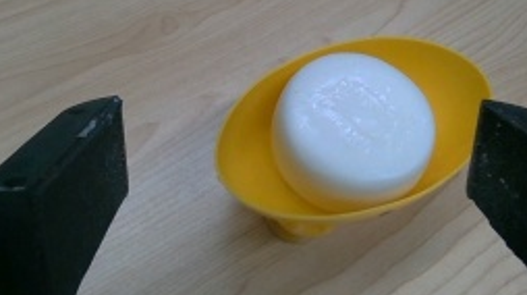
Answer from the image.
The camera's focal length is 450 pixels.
Question: Estimate the camera's range to the round white soap bar.
Answer: About 0.175 metres.

Question: I need the width of the round white soap bar.
Answer: About 0.061 metres.

Question: So how far away from us is the yellow bowl in this picture?
Answer: About 0.210 metres.

Question: Give an estimate of the distance between the round white soap bar at (351,127) and the yellow bowl at (447,75).
Answer: About 0.067 metres.

